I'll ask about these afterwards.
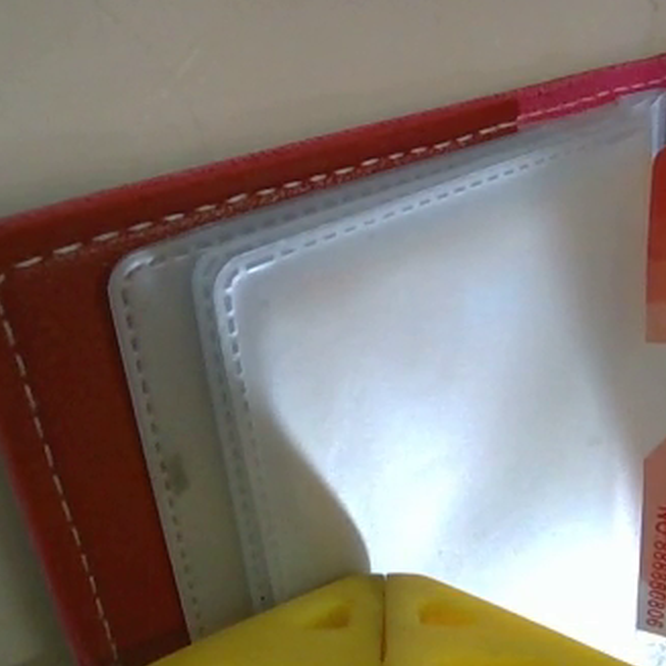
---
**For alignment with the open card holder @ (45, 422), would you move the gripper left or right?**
left

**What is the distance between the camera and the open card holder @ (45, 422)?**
0.068 m

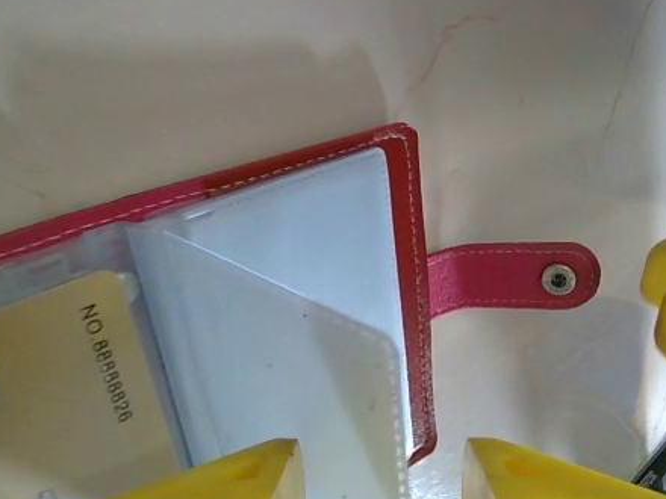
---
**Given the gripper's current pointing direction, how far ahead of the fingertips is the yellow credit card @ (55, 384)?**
0.013 m

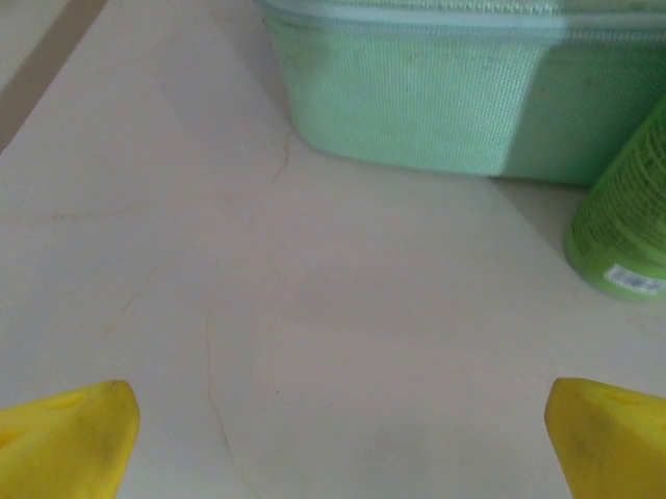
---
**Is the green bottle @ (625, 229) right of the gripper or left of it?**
right

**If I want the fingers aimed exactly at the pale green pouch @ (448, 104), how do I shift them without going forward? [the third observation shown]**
right: 0.043 m, up: 0.054 m

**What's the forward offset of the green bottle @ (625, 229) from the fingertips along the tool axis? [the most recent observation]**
0.059 m

